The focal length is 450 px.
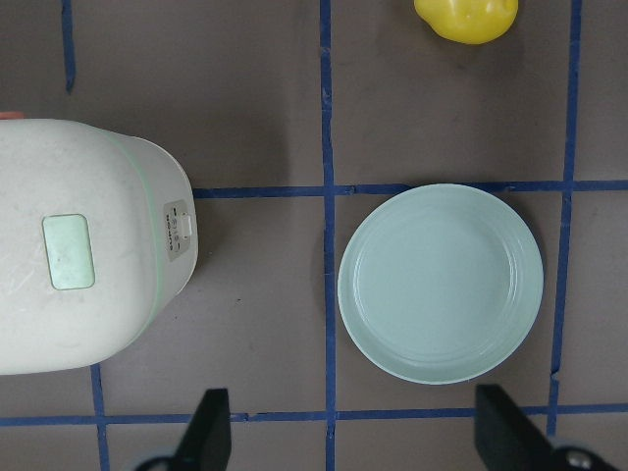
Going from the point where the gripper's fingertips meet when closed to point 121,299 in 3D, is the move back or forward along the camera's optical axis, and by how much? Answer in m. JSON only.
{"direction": "forward", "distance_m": 0.122}

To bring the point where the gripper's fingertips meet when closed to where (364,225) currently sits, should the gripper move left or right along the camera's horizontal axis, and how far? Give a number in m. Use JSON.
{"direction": "right", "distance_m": 0.032}

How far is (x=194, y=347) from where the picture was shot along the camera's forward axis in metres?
0.473

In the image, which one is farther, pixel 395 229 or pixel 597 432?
pixel 597 432

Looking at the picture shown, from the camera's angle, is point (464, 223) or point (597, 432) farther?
point (597, 432)

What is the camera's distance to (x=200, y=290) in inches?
18.27

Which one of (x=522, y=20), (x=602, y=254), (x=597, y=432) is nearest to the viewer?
(x=522, y=20)

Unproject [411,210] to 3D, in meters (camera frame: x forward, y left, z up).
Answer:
(0.440, -0.089, 0.021)

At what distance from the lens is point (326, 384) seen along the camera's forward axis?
1.579 feet

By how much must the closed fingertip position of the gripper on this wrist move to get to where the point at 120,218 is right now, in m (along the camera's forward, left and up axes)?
(0.116, 0.132, 0.069)

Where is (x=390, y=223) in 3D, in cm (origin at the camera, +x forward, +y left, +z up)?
(44.1, -6.8, 0.9)

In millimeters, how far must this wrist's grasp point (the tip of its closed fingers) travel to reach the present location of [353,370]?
332

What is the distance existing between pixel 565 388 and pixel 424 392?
152mm

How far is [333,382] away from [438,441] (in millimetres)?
134

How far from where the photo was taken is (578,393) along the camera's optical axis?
48.6cm

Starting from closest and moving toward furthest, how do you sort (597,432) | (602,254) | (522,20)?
1. (522,20)
2. (602,254)
3. (597,432)

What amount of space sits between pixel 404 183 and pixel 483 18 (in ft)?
0.520

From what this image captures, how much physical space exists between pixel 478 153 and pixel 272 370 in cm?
30.5

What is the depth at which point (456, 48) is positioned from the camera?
1.414ft

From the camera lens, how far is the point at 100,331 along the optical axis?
0.282m

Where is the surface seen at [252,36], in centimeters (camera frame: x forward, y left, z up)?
(42.8, 6.3, 18.5)

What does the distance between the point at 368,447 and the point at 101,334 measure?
0.330 meters

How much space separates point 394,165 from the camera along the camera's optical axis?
0.447 metres

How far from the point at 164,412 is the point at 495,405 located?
0.436 metres

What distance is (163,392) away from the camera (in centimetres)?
48.1

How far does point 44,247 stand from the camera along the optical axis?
27.0 centimetres

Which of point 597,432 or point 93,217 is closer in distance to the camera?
point 93,217
